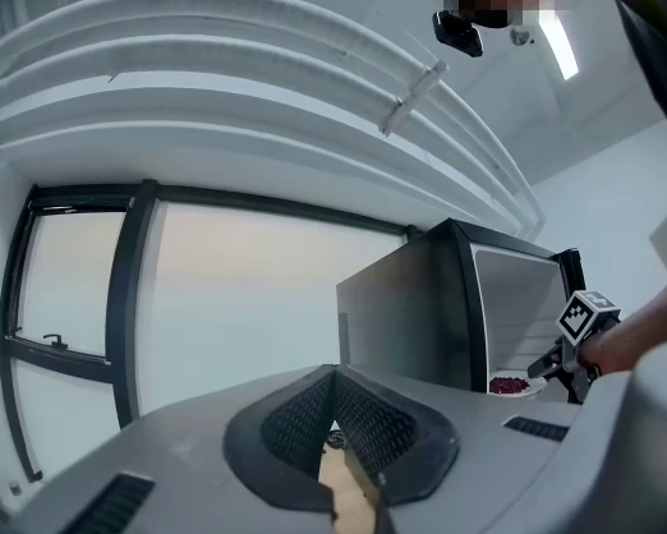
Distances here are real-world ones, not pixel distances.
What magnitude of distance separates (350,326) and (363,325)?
0.062 metres

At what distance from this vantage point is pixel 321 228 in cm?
111.1

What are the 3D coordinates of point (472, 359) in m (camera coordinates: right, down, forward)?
(0.115, 0.076, 0.131)

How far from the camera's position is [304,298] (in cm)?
94.6

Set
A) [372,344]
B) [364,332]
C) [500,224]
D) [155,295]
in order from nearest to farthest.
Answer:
[372,344], [364,332], [155,295], [500,224]

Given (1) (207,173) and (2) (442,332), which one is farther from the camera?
(1) (207,173)

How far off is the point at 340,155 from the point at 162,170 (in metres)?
0.870

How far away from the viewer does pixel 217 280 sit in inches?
31.50

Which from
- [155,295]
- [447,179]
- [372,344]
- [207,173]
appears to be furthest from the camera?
[447,179]

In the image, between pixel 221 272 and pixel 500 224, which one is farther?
pixel 500 224

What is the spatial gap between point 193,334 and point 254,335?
0.890 feet

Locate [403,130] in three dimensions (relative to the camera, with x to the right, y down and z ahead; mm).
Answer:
(343, -669, 812)

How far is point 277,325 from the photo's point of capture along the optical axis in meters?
0.853

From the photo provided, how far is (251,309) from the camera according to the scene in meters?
0.825

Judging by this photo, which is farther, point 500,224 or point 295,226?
point 500,224

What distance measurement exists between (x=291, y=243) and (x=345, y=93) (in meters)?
0.741

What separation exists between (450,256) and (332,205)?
3.327 feet

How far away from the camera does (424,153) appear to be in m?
1.036

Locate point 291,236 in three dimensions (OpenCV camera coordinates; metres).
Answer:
(-0.222, -0.162, 1.016)

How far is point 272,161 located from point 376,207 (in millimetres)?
665

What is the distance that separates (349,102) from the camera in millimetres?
675

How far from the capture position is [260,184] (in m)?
0.880

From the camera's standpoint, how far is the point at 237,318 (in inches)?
30.98
